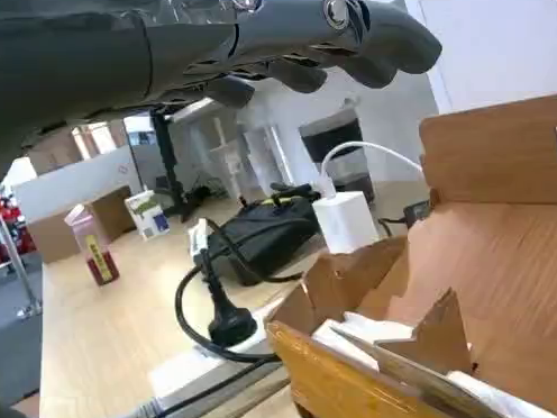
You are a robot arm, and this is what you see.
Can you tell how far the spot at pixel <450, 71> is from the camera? 37.7 centimeters.
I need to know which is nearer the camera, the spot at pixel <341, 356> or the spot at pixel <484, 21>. The spot at pixel <341, 356>.
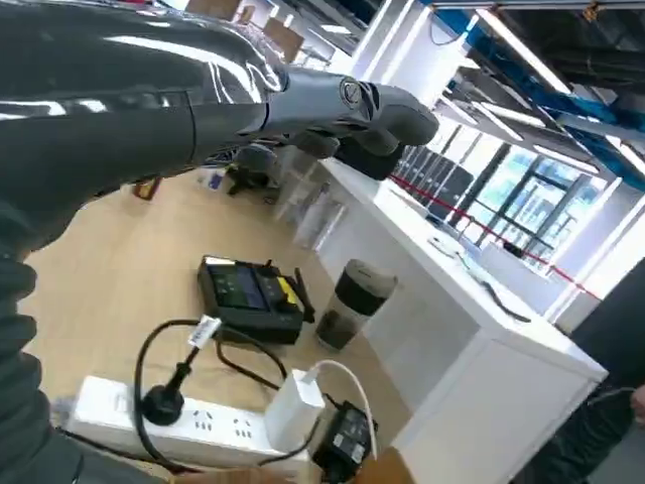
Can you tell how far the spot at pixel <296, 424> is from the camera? 39.4 centimeters.
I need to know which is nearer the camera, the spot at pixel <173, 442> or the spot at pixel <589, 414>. The spot at pixel <173, 442>.
